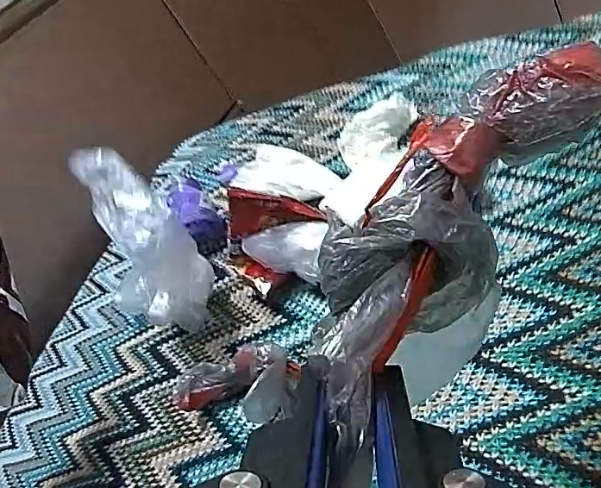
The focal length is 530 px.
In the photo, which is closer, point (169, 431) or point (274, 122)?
point (169, 431)

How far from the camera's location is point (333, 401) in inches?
4.19

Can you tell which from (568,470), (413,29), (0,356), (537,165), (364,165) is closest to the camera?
(568,470)

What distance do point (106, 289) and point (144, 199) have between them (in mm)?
206

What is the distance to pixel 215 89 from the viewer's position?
815 mm

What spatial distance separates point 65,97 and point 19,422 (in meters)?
0.39

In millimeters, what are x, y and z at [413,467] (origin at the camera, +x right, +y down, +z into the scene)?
(18, 37, 82)

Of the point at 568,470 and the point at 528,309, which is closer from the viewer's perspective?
the point at 568,470

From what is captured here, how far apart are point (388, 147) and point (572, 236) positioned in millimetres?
163

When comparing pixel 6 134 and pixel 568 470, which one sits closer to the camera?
pixel 568 470

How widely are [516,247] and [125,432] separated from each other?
269 millimetres

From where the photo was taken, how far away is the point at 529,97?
0.357 feet

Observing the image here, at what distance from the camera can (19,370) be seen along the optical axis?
27.3 centimetres

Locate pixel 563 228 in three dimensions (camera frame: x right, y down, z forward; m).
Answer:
(0.134, -0.008, 0.249)

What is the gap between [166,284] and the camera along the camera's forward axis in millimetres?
321

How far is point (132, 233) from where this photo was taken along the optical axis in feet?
1.04

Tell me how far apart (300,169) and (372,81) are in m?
0.15

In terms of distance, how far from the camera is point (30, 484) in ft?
1.12

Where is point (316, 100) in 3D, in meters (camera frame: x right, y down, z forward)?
(0.014, -0.142, 0.515)

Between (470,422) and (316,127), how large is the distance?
1.096ft

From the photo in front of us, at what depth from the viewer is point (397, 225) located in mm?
111

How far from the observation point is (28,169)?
56.1 centimetres

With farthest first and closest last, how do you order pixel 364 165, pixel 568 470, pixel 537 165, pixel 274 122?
1. pixel 274 122
2. pixel 364 165
3. pixel 537 165
4. pixel 568 470
